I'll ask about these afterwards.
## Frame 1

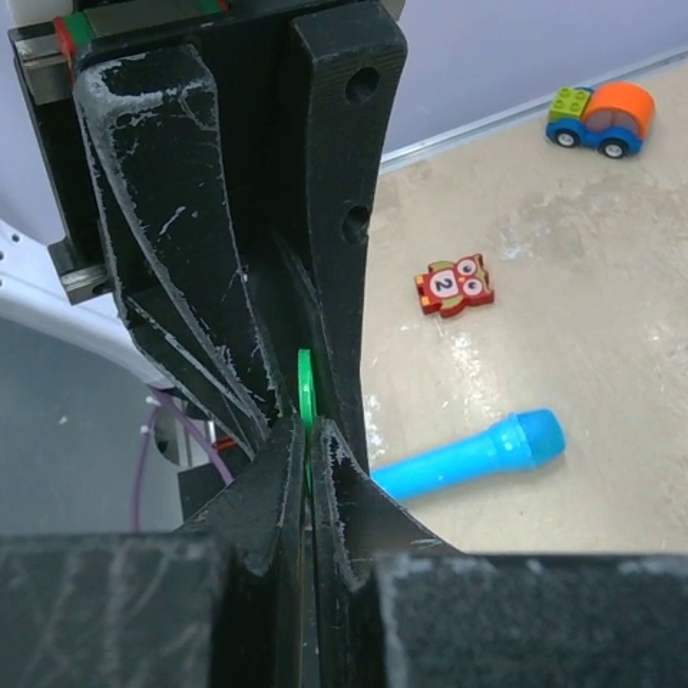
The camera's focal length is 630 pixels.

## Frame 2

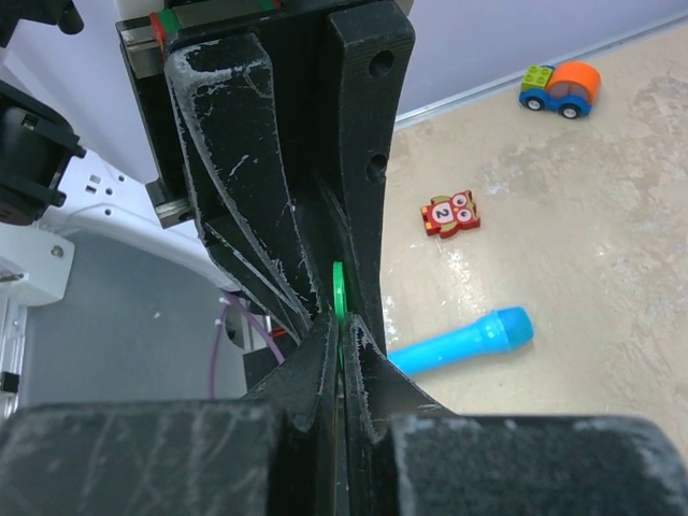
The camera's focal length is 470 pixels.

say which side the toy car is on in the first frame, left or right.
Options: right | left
right

